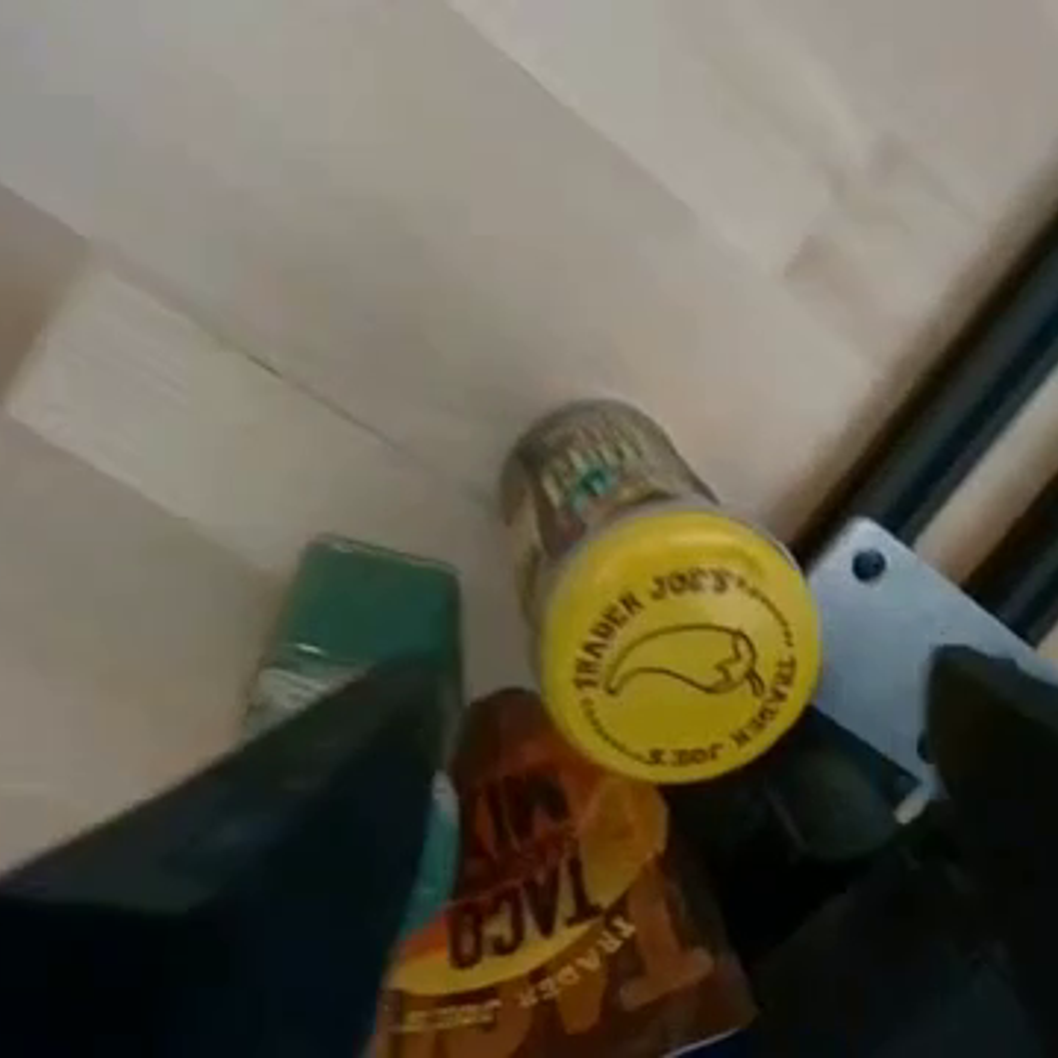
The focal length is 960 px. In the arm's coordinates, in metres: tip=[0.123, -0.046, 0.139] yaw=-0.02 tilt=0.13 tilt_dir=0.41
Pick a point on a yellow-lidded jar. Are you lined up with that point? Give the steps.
Yellow-lidded jar: pixel (665, 601)
Going straight down, the gripper lands at: (640, 551)
Gap right in the image ≈ 0.003 m
Gap up in the image ≈ -0.008 m
Image right, in the arm's axes = (cos(yaw), sin(yaw)) = (cos(-0.02), sin(-0.02)) = (1.000, -0.020)
Image up, in the arm's axes = (-sin(yaw), cos(yaw)) = (0.020, 1.000)
Move = gap right * image right + gap up * image up = 0.003 * (1.000, -0.020) + (-0.008) * (0.020, 1.000) = (0.003, -0.008) m
New position = tip + move = (0.123, -0.046) + (0.003, -0.008) = (0.126, -0.054) m
Length of the move = sqrt(0.003^2 + (-0.008)^2) = 0.009 m
Lined up (within 0.02 m)? 0.009 < 0.02, so yes
